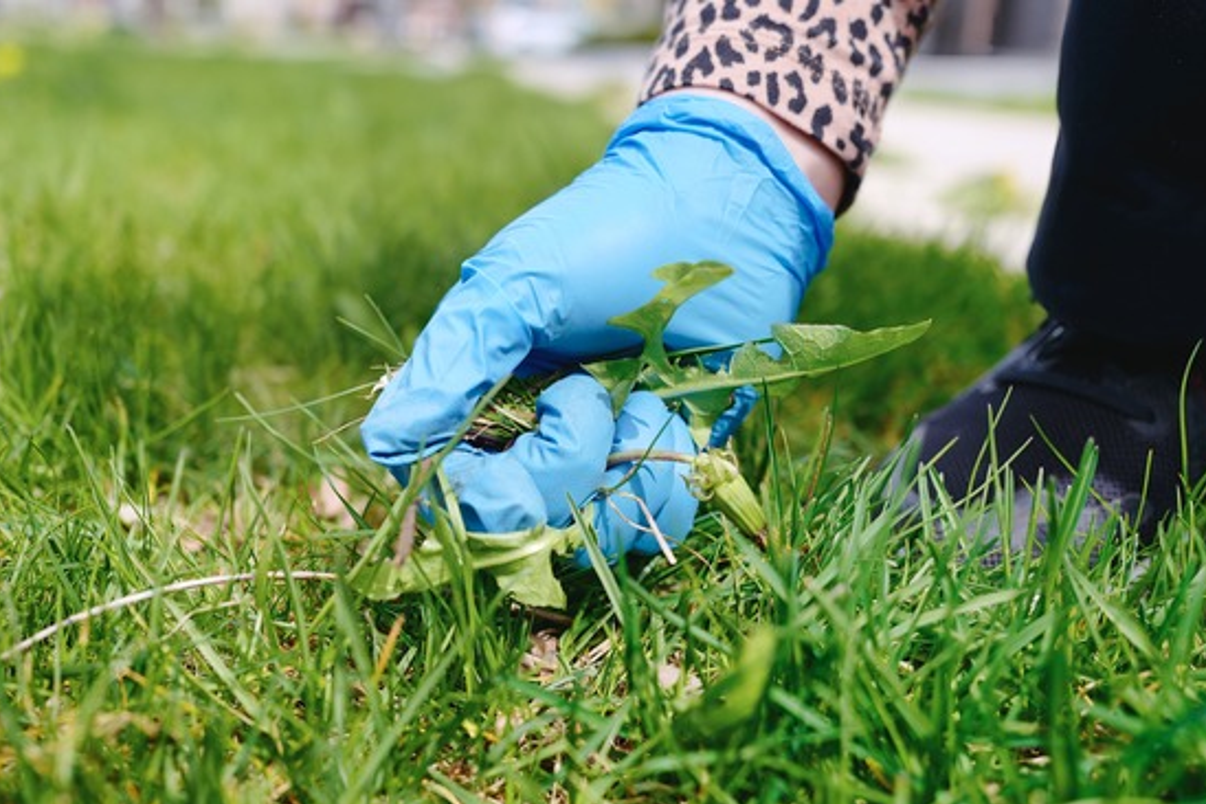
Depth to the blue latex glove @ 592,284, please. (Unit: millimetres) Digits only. 476
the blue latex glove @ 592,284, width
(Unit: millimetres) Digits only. 95
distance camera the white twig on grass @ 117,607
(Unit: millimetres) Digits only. 436
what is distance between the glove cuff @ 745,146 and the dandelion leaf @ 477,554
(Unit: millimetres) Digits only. 186
